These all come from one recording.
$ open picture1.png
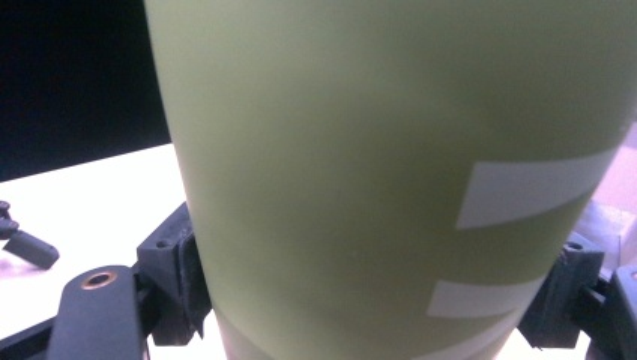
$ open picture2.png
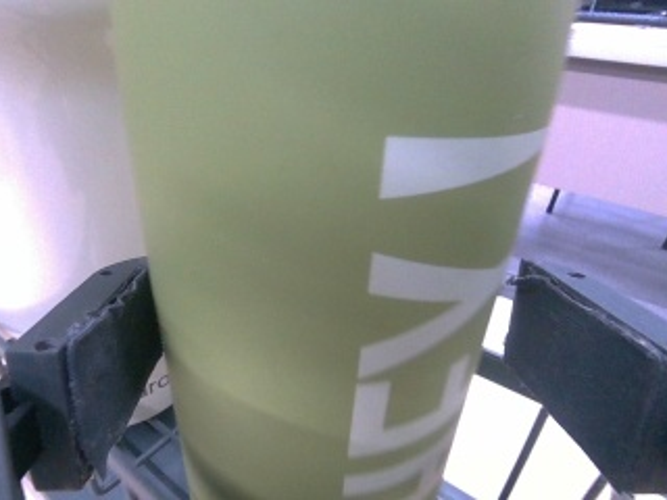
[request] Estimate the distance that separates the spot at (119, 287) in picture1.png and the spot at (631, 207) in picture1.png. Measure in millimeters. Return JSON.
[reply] {"result_mm": 1872}
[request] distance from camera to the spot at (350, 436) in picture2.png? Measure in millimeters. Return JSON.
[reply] {"result_mm": 64}
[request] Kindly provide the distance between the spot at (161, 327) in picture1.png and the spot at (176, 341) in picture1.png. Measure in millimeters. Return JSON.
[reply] {"result_mm": 5}
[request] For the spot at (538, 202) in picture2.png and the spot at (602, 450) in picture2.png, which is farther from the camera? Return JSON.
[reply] {"result": "spot at (538, 202) in picture2.png"}
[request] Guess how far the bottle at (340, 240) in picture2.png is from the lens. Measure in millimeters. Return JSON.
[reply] {"result_mm": 48}
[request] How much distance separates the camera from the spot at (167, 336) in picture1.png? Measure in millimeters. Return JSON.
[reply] {"result_mm": 71}
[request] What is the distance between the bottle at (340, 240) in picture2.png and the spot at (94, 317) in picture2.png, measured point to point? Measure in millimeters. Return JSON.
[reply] {"result_mm": 44}
